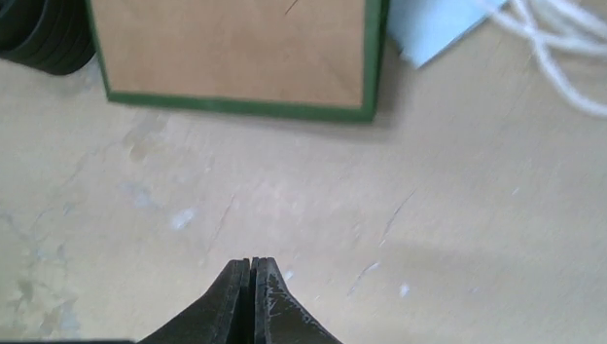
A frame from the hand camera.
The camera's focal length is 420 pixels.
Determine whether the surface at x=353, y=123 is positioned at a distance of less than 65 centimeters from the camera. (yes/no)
yes
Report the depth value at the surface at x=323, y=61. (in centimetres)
about 23.2 centimeters
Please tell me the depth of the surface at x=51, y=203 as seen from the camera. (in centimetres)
about 32.6 centimeters
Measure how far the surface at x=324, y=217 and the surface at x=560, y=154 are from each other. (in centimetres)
about 13.2 centimeters
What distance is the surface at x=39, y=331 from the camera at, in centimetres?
about 32.1 centimeters
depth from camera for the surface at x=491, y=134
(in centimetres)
about 23.8 centimeters
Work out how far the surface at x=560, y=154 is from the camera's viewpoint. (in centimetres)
about 22.8 centimeters
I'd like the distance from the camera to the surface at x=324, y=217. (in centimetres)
about 26.1 centimeters
